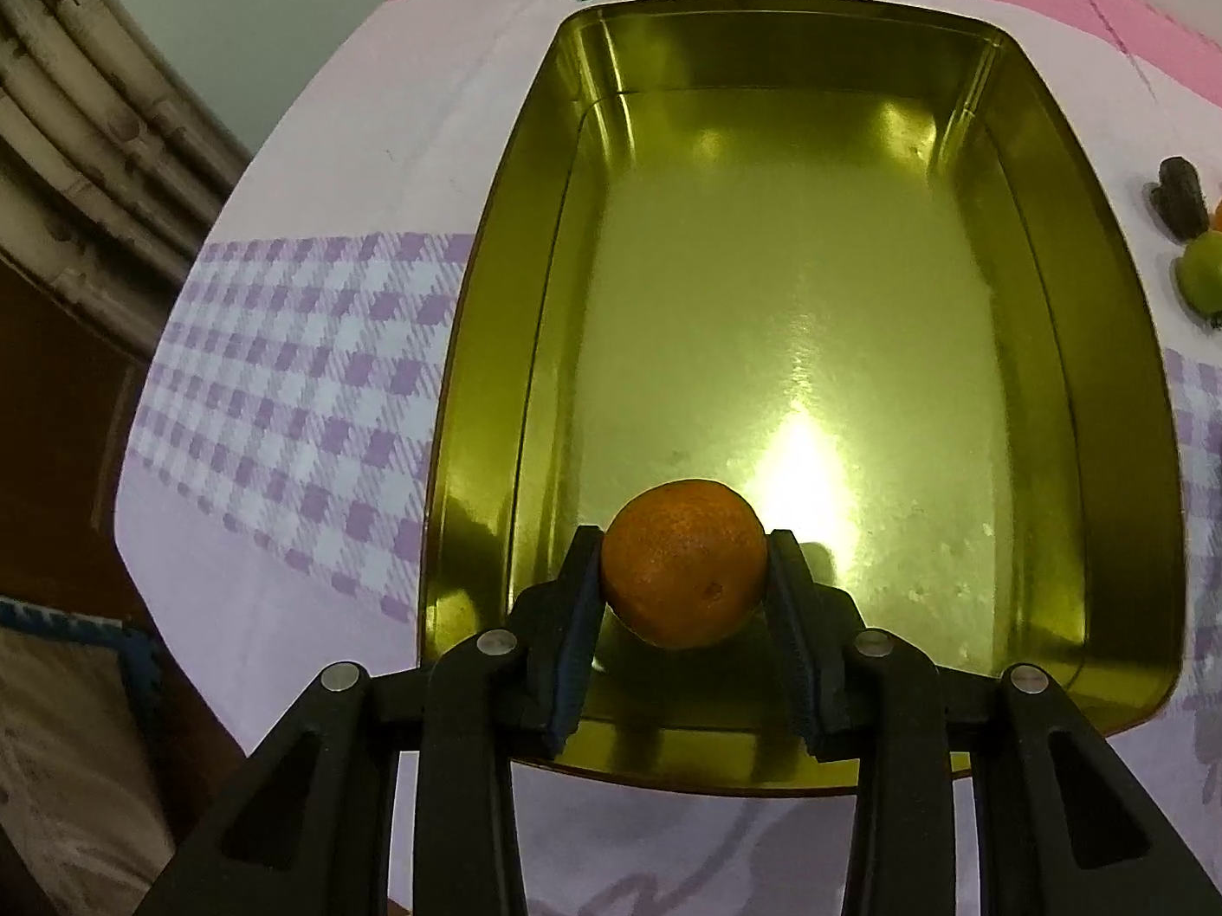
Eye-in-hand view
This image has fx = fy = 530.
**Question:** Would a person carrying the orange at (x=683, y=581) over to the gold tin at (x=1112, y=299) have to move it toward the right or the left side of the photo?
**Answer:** right

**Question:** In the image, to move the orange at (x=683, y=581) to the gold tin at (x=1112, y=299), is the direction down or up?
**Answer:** up

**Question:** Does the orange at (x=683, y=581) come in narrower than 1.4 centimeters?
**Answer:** no

